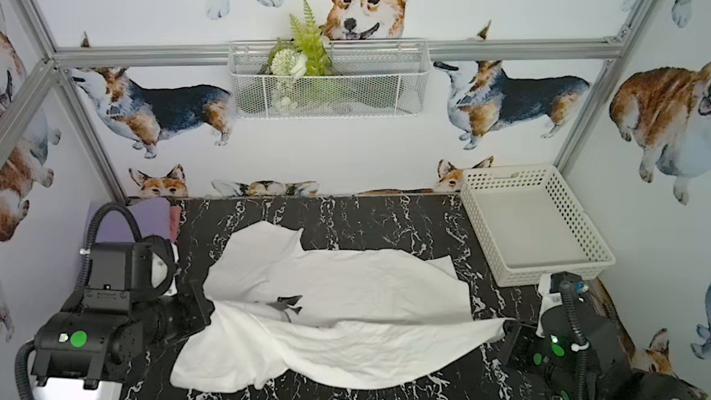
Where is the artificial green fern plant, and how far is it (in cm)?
(303, 54), 83.4 cm
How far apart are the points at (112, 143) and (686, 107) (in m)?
1.221
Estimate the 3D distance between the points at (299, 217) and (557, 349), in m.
0.782
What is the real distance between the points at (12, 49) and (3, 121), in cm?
15.6
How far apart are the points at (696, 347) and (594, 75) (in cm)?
60.5
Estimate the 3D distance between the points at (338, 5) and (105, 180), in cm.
72.4
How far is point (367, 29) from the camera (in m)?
0.935
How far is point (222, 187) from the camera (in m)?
1.258
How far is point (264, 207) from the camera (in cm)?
121.7
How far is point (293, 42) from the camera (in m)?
0.821
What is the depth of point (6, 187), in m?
0.803
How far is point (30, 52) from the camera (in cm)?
90.3
